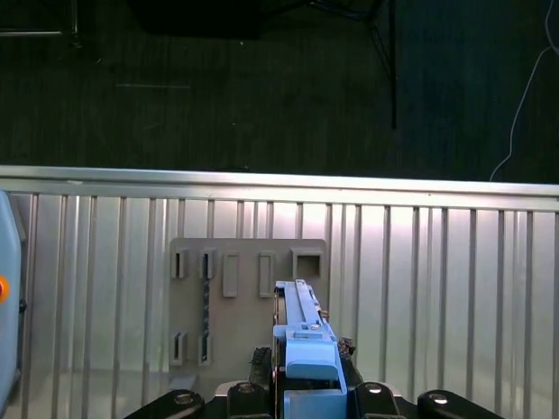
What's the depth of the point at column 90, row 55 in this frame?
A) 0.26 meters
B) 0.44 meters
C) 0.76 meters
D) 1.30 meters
D)

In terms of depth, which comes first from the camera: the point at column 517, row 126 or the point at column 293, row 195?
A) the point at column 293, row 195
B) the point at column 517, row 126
A)

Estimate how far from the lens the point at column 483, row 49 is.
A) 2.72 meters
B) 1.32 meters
B)

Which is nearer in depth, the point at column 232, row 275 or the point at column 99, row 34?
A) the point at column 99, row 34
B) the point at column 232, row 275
B)

